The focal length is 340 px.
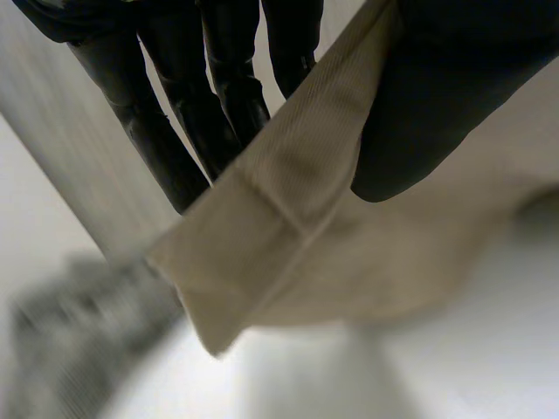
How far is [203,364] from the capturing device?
310 mm

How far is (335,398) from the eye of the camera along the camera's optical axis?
22.9 centimetres

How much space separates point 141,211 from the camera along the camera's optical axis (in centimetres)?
68.3

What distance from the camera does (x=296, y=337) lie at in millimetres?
293

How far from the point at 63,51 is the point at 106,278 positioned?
40.5cm

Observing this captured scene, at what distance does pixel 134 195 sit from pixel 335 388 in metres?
0.56

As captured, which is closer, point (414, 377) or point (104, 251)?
point (414, 377)

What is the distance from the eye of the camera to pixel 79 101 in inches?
23.08

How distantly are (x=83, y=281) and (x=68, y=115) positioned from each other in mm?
346

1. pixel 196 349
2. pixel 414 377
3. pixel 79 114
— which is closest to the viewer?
pixel 414 377

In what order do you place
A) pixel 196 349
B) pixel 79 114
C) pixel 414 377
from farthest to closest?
pixel 79 114, pixel 196 349, pixel 414 377

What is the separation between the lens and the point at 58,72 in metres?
0.56

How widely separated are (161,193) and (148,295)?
0.34 m

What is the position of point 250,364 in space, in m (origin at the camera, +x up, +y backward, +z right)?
(-0.128, -0.287, -0.025)

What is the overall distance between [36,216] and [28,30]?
300 millimetres

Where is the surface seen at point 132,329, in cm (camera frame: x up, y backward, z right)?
(-12.3, -35.9, -15.6)

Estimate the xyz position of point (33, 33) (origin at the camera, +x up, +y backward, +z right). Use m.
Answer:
(0.283, -0.538, -0.390)

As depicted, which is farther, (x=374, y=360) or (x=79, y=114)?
(x=79, y=114)

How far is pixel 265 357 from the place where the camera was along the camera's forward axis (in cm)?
28.8

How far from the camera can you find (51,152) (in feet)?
2.02

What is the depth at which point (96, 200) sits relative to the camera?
26.21 inches

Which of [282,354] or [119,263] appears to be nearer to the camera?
[282,354]

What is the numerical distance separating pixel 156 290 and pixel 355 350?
0.756 feet
